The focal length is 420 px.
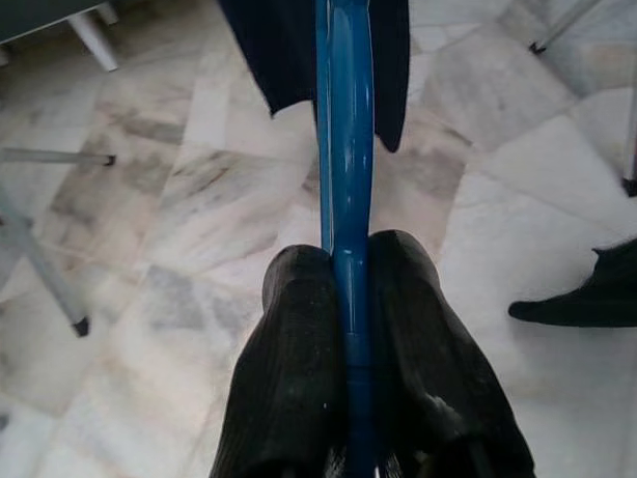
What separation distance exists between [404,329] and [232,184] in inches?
35.34

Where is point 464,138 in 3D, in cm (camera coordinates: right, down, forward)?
(29.9, -20.7, 86.5)

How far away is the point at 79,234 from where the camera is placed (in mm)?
949

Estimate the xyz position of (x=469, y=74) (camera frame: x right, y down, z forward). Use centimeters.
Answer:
(33.6, -36.7, 93.5)

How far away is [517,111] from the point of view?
2.845ft

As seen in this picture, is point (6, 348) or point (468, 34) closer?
point (6, 348)

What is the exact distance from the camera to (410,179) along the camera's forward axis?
0.85 metres

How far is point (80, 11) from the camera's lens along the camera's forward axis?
999 mm

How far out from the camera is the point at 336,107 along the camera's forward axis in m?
0.09

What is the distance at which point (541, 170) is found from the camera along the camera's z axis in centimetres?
80.4

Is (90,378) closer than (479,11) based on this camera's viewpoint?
Yes

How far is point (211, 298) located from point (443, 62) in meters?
0.73

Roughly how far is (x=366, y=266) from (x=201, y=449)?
72.2cm

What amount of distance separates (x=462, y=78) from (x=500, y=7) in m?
0.25

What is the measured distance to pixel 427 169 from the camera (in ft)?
2.79

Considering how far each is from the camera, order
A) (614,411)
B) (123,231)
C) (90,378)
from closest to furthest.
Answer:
(614,411) < (90,378) < (123,231)

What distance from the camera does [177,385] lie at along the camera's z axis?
74.8 centimetres

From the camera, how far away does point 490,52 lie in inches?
37.42

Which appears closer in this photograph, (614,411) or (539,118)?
(614,411)

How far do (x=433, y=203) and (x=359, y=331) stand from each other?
2.532 ft

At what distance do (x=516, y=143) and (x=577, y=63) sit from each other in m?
0.25

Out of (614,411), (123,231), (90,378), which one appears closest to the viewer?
(614,411)

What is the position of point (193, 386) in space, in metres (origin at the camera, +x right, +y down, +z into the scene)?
(-0.219, 0.259, 0.741)
